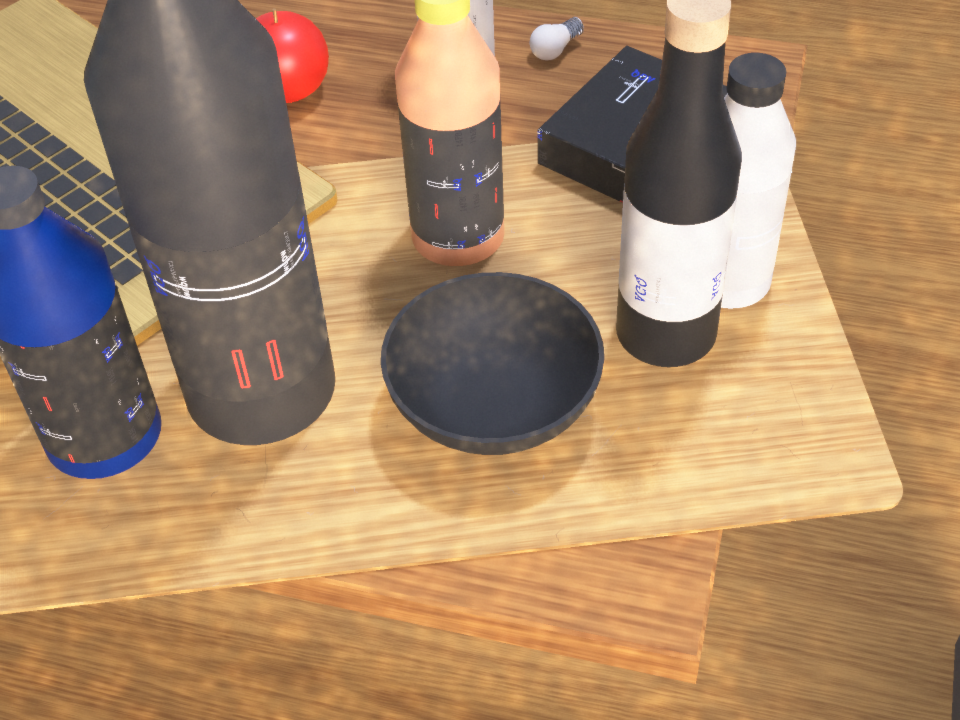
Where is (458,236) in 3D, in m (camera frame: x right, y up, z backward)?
(-0.013, 0.075, -0.850)

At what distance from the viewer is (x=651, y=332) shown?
792 millimetres

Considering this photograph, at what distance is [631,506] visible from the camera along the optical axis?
29.53 inches

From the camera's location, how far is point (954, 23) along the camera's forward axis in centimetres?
228.8

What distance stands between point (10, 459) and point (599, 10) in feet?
5.743

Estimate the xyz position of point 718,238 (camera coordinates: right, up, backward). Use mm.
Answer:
(127, 65, -740)

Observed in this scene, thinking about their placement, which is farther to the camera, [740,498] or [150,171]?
[740,498]

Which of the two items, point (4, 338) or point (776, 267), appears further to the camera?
point (776, 267)

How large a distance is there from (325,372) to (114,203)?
0.216 meters

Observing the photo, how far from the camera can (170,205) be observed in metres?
0.645

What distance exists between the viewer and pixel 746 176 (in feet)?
2.488

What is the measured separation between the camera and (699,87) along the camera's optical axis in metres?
0.673

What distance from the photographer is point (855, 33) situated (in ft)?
7.481

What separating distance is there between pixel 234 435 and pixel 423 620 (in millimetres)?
151

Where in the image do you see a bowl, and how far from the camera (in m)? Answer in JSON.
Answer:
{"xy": [492, 362], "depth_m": 0.813}

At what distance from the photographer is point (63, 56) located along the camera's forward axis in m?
1.003

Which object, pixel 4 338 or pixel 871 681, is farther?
pixel 871 681

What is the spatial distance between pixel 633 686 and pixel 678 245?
91.6 cm
